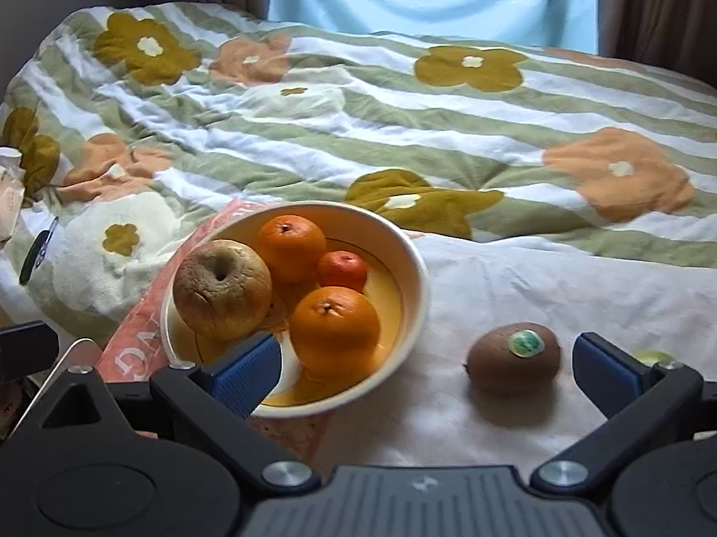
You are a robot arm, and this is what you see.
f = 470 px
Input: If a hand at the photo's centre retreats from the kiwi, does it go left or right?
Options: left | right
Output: left
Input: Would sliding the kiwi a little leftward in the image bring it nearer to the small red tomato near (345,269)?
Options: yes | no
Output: yes
